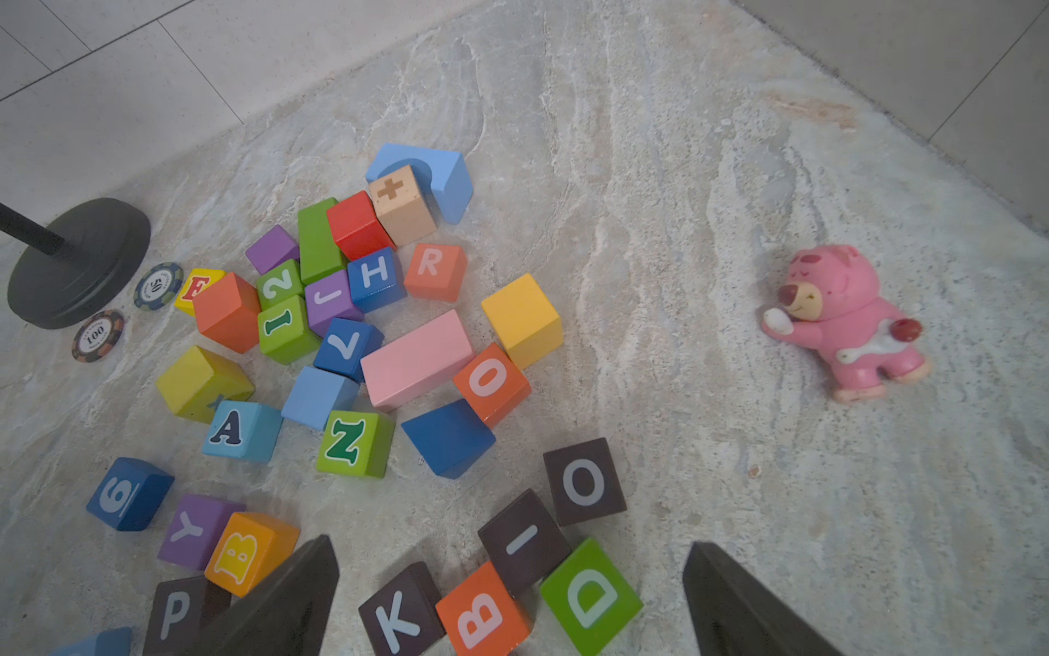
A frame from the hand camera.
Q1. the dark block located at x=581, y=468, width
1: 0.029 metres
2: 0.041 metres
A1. 1

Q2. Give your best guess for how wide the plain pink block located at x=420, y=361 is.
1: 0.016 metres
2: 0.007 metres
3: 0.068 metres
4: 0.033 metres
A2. 4

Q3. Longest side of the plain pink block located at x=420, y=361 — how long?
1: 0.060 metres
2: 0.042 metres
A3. 1

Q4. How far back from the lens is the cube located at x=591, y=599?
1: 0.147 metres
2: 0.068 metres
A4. 1

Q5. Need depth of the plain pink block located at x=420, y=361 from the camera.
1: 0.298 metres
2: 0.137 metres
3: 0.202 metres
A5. 3

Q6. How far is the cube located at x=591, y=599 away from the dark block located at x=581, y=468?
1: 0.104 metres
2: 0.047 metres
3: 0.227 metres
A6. 2

